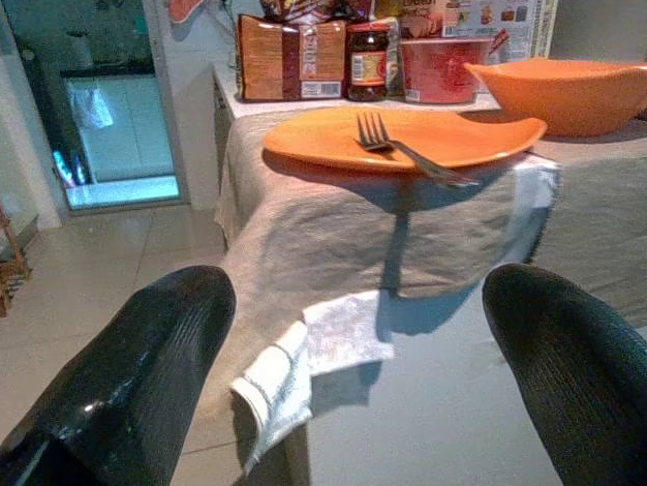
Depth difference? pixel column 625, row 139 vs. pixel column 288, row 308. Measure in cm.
Just about 8.3cm.
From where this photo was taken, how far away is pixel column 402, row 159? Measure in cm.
I'd estimate 32.0cm.
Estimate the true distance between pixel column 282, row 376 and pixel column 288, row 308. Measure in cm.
Estimated: 4.5cm.
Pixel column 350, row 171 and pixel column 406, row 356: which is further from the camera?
Looks like pixel column 406, row 356.
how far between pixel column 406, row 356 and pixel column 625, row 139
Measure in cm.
About 27.6cm.
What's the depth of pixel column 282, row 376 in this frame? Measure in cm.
Its depth is about 26.6cm.
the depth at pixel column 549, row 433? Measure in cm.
Looks like 7.8cm.
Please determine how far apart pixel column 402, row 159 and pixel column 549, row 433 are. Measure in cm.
Looks like 26.1cm.
